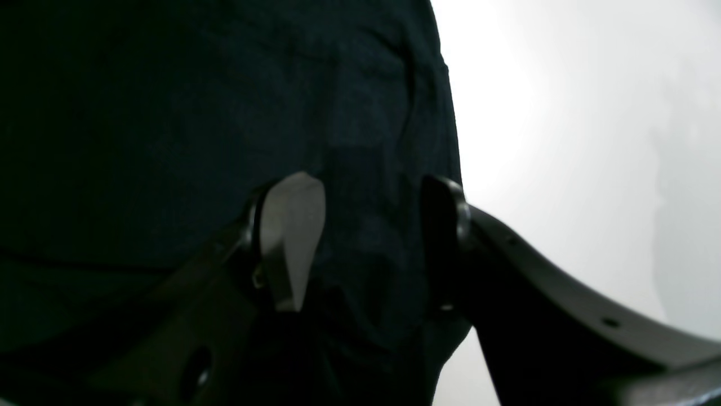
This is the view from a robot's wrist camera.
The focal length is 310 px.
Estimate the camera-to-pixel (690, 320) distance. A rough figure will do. 10 in.
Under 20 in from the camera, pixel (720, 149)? Yes.
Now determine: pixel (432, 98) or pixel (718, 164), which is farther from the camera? Pixel (718, 164).
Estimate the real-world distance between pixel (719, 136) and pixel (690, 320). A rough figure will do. 7 in.
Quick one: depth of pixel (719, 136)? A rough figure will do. 11 in.
